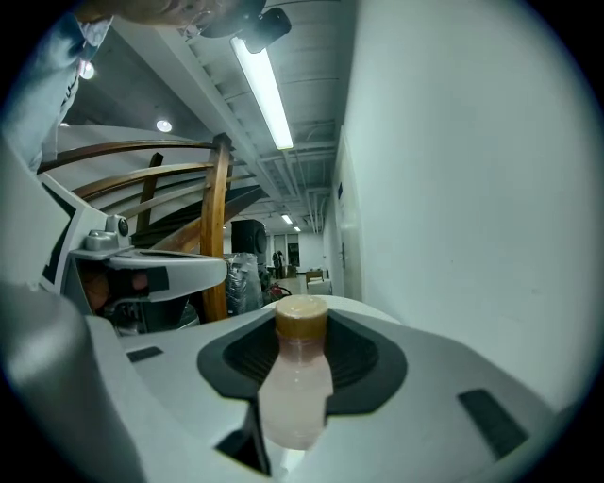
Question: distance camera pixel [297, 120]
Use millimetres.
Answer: About 1242 millimetres.

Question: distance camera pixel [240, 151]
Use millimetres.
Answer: About 1345 millimetres.

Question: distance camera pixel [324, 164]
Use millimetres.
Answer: About 1874 millimetres.

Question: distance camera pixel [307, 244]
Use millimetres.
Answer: About 3661 millimetres.

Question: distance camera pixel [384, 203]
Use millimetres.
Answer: About 578 millimetres.

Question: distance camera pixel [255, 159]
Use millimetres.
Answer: About 1562 millimetres.

